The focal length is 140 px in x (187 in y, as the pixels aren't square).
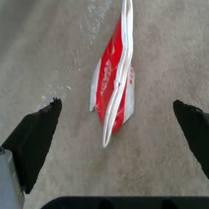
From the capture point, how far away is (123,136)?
238 mm

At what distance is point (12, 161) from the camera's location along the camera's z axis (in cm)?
7.1

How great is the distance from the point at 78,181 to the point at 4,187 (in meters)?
0.19

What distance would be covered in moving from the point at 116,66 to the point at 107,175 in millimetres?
132

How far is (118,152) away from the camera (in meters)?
0.23

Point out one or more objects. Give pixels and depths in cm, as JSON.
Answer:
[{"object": "red-white packet", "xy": [114, 87], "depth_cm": 18.6}]

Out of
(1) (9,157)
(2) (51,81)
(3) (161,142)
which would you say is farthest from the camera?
(2) (51,81)

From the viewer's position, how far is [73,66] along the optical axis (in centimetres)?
28.3

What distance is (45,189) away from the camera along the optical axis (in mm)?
245

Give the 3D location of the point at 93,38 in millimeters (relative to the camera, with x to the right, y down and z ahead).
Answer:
(-23, -100, 287)

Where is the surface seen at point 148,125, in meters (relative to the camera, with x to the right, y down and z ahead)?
(0.073, 0.027, 0.234)

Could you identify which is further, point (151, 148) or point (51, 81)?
point (51, 81)

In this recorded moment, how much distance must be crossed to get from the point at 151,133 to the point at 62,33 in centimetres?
23.8

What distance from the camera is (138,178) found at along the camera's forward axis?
0.726 ft

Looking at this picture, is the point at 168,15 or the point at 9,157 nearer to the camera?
the point at 9,157

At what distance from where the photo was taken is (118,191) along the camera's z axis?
22.3 centimetres

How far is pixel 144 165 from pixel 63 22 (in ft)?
0.89

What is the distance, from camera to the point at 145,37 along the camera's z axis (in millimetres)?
267
